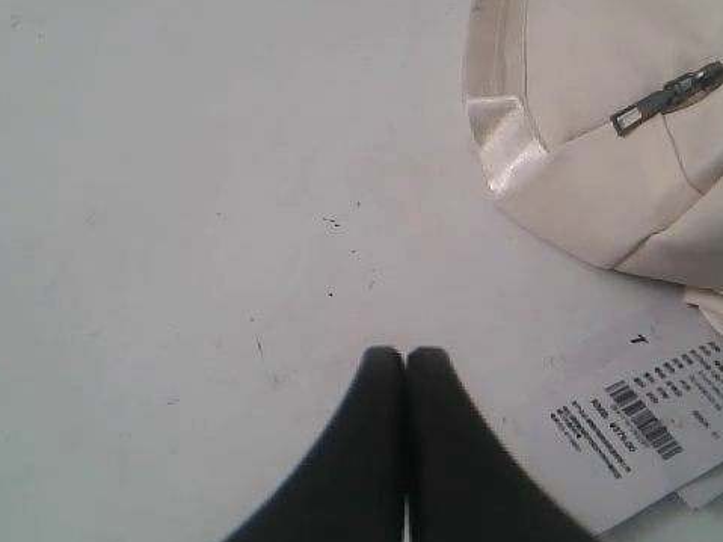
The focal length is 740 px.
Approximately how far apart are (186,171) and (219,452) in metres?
0.145

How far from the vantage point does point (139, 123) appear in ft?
1.211

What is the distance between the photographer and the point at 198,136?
1.184 ft

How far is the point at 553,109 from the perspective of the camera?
293mm

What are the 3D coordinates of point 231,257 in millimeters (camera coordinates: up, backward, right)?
(6, -307, -53)

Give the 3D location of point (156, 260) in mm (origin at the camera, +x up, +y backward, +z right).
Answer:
(5, -307, -83)

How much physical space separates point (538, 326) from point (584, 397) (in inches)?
1.28

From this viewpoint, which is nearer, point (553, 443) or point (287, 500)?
point (287, 500)

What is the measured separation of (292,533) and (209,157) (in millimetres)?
297

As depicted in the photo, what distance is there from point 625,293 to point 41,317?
222 millimetres

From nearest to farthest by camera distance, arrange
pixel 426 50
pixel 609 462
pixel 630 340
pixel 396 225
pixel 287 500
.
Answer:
pixel 287 500, pixel 609 462, pixel 630 340, pixel 396 225, pixel 426 50

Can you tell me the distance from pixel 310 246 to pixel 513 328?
0.295 feet

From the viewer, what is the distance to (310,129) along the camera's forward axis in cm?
36.3

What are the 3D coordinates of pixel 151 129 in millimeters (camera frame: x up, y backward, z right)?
(70, -366, -103)

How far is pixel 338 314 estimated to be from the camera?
0.286m

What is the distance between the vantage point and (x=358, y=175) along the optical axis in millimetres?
339

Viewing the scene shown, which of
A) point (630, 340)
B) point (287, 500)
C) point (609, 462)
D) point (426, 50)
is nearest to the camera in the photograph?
point (287, 500)

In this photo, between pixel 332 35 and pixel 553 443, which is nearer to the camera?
pixel 553 443

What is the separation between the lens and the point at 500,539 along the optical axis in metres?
0.070

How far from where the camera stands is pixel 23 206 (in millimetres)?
331

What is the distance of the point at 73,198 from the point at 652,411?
0.251 metres

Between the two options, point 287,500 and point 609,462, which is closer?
point 287,500

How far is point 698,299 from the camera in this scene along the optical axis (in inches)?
10.82
